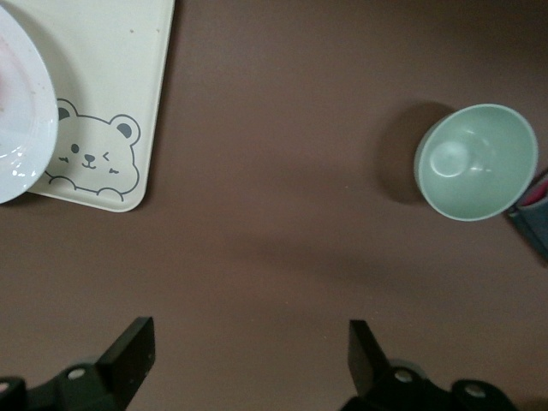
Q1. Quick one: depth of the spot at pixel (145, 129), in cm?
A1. 37 cm, roughly.

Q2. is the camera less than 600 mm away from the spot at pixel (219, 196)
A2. Yes

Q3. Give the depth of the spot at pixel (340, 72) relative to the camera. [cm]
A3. Roughly 36 cm from the viewpoint.

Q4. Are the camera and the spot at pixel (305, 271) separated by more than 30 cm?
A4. Yes

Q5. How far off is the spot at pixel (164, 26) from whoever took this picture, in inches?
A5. The depth is 13 in.

